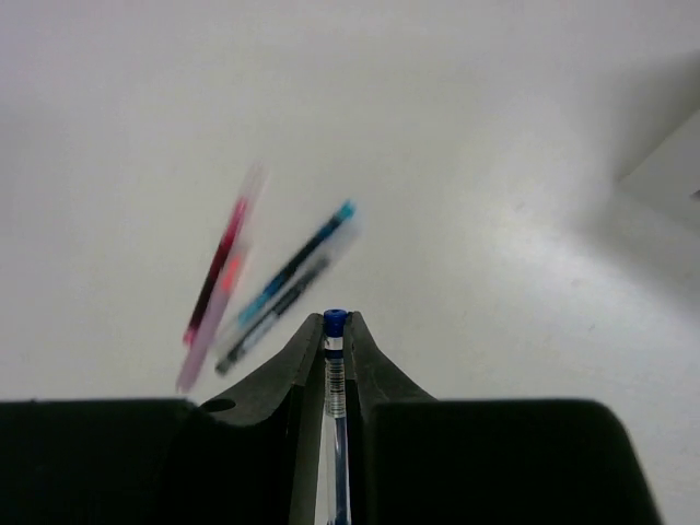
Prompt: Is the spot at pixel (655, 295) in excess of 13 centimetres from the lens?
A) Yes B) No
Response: A) Yes

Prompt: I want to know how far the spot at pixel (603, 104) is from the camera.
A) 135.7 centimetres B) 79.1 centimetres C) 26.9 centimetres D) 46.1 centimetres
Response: C) 26.9 centimetres

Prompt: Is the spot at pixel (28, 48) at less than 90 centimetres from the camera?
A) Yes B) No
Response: A) Yes

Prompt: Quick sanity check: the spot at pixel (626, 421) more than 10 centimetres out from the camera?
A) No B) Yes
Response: B) Yes

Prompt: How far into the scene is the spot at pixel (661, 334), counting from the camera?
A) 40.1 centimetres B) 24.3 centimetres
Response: B) 24.3 centimetres

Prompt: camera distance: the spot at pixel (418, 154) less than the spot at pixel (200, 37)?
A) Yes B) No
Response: A) Yes

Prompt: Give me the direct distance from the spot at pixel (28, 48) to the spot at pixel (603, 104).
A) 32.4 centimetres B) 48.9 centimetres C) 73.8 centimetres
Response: B) 48.9 centimetres

